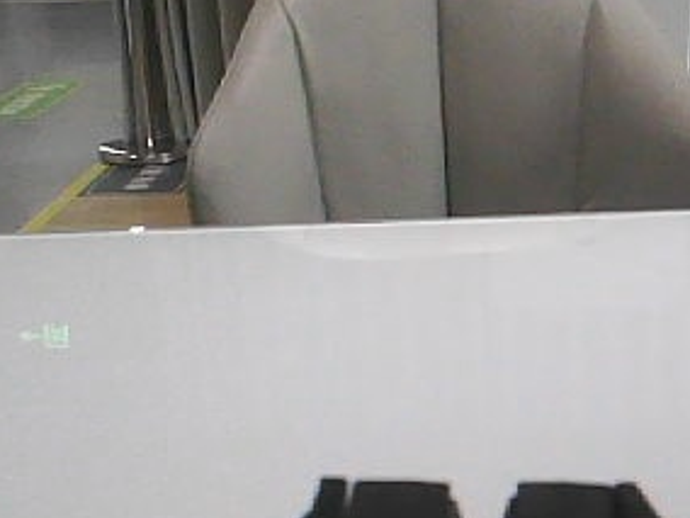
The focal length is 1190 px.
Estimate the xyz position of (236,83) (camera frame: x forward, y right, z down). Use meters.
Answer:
(1.071, -0.094, -0.154)

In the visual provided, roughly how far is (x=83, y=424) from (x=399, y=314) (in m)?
0.197

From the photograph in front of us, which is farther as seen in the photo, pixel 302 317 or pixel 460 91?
pixel 460 91

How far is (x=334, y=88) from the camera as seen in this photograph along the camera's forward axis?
1.114 meters

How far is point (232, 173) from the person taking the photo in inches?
40.79

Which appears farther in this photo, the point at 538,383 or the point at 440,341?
the point at 440,341

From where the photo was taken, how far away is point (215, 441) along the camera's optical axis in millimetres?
572

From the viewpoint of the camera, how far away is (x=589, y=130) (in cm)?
109.6

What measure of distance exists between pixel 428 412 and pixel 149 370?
0.528ft

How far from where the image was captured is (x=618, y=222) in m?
0.847

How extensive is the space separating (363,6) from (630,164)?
0.290 m

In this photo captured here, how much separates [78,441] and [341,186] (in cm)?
57.2

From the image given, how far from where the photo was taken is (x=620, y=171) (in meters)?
1.079

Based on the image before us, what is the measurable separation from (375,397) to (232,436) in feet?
0.248

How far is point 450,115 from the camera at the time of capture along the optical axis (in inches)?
45.33

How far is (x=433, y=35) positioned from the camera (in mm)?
1150

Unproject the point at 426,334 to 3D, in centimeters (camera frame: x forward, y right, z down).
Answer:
(67.7, 4.6, 4.3)

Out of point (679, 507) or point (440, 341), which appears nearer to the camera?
point (679, 507)

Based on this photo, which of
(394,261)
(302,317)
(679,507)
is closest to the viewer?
(679,507)

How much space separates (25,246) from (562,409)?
430 millimetres

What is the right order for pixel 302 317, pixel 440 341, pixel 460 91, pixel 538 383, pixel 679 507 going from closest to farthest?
pixel 679 507, pixel 538 383, pixel 440 341, pixel 302 317, pixel 460 91

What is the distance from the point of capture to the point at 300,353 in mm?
663

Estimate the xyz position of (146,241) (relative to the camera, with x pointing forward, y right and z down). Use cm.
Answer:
(85.5, -13.7, -1.2)
